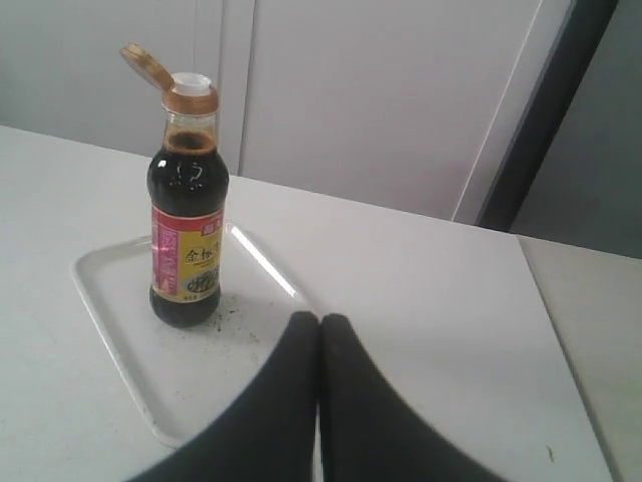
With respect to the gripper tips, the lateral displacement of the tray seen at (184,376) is 11.4 cm to the left.
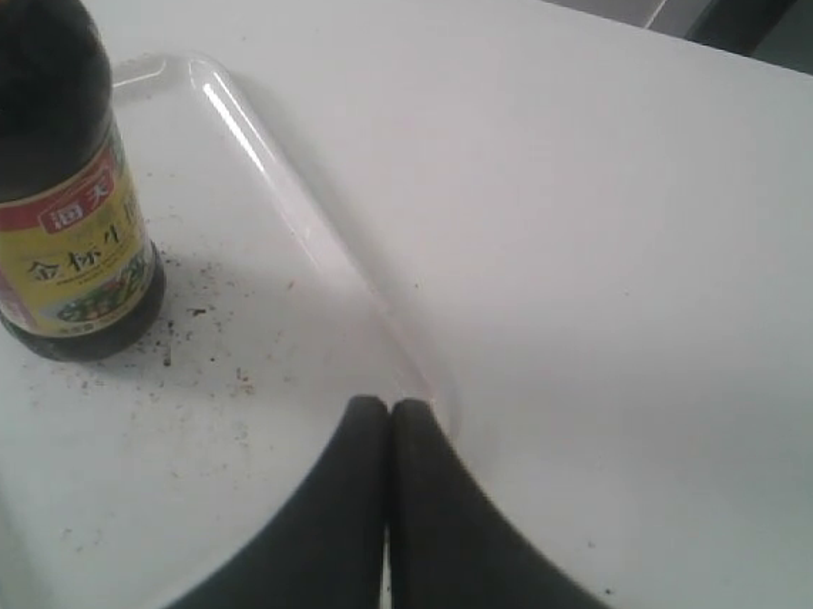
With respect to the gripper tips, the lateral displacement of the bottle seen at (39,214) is 9.8 cm to the left.
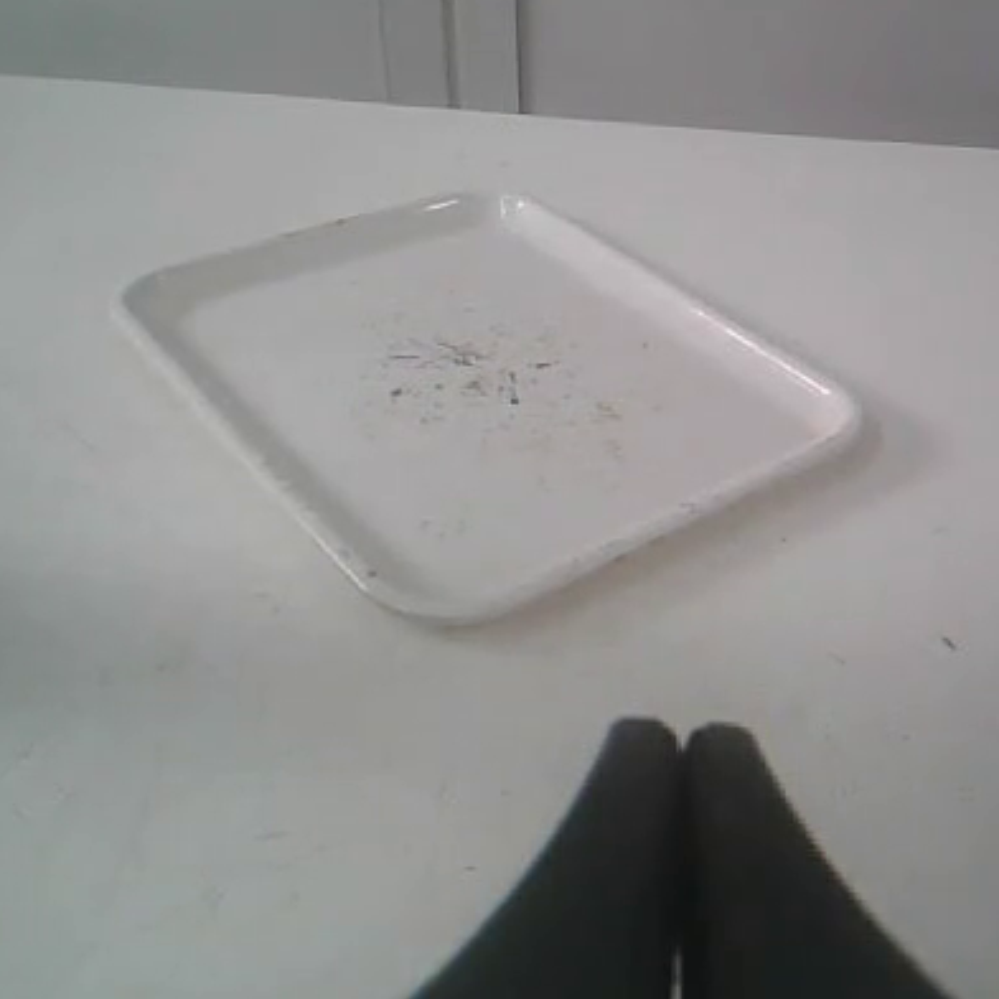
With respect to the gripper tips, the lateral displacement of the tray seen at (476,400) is 7.0 cm to the left.
